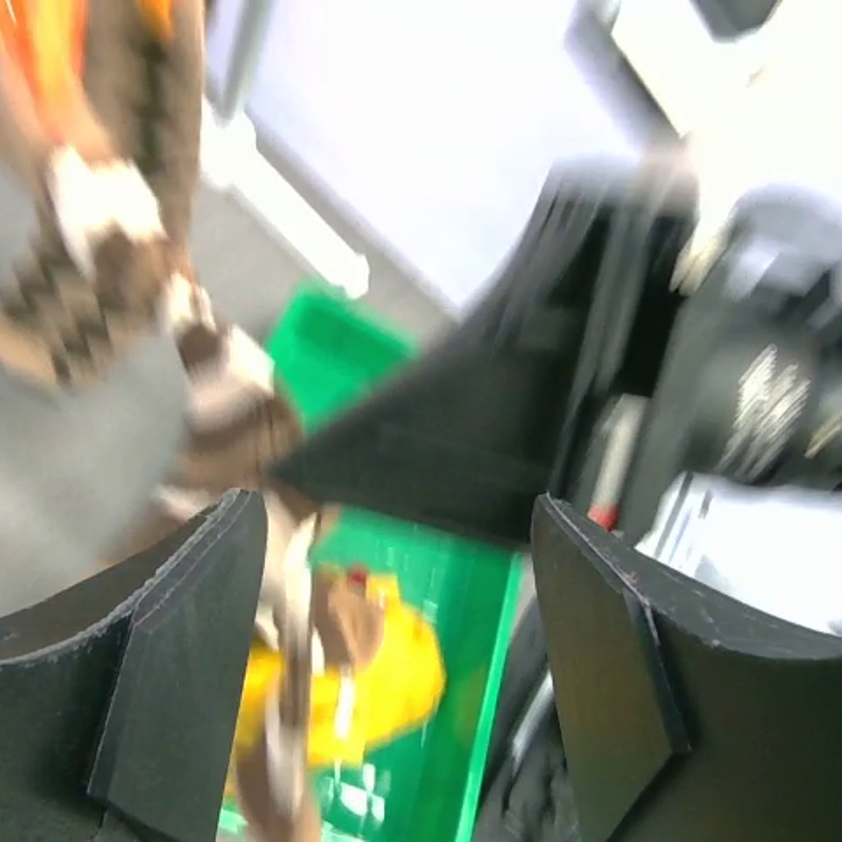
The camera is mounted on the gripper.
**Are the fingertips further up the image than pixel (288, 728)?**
yes

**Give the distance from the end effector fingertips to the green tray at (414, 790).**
387 mm

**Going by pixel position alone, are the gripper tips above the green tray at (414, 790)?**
yes

